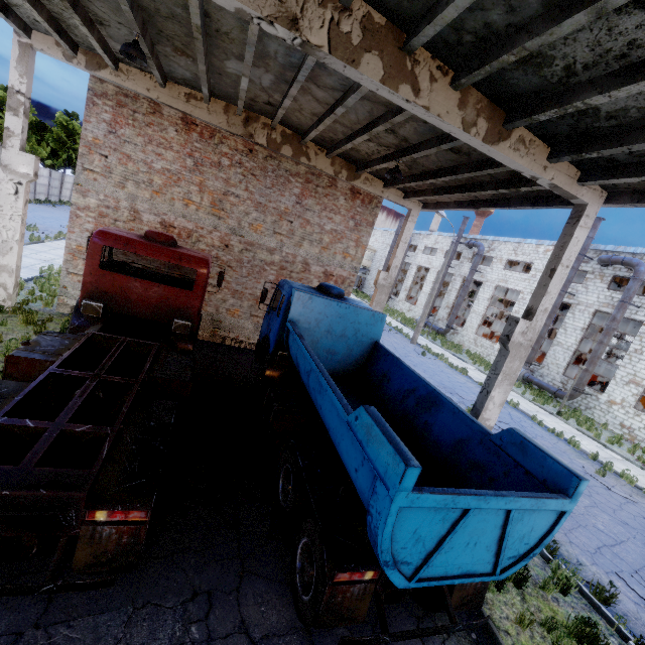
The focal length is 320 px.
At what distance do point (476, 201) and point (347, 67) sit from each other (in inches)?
293

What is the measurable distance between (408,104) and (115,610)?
8316 millimetres

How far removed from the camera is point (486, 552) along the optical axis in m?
3.97

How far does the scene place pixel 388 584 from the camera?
4.17 m

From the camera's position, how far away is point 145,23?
22.8ft

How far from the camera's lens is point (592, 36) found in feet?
12.7

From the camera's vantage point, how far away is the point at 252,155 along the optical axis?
1168cm

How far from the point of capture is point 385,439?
136 inches

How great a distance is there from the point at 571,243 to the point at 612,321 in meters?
18.7

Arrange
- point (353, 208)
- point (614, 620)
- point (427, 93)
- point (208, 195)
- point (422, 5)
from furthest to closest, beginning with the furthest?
point (353, 208) > point (208, 195) > point (614, 620) > point (427, 93) > point (422, 5)

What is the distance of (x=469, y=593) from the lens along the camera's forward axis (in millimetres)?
4789

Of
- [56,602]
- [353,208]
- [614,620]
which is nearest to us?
[56,602]

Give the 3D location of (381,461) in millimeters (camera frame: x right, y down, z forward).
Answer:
(629, 1480, 3443)

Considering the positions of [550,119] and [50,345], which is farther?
[50,345]

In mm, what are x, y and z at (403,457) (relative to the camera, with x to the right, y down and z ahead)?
(805, 1335, 3199)

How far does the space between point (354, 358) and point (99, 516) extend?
6.53 metres

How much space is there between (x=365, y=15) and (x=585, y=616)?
11063mm

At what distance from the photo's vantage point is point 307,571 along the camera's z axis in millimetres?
4523

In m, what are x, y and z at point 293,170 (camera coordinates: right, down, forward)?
(-1.09, -5.75, 12.23)

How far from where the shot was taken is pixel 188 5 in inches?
234

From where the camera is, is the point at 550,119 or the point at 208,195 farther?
the point at 208,195

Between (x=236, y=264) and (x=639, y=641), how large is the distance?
13931 mm
